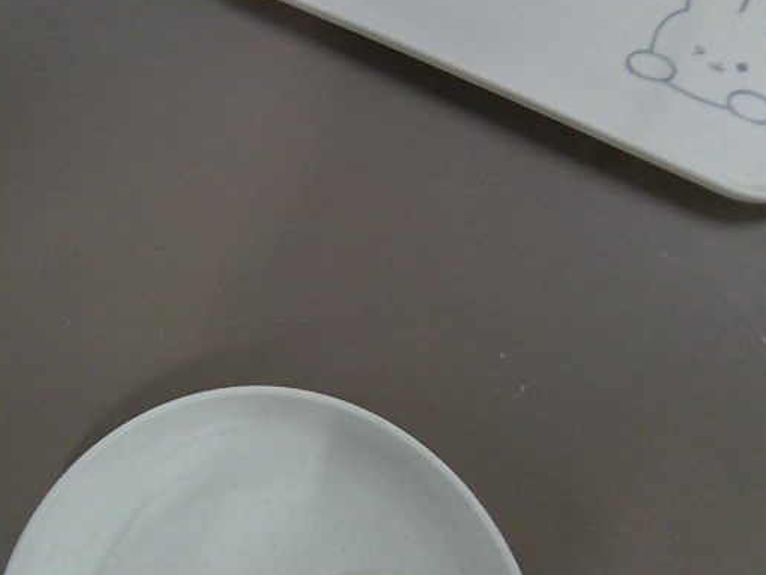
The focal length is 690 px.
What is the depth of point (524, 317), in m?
0.271
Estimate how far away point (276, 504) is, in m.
0.269
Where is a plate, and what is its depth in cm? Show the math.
Position in the image: (187, 542)
Edges: (27, 524), (493, 524)
Apparent span = 493 - 27 = 466 px
Actual span: about 17.1 cm
Depth = focal length * actual span / apparent span = 690 * 17.1 / 466 = 25.3 cm
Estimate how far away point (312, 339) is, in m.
0.284
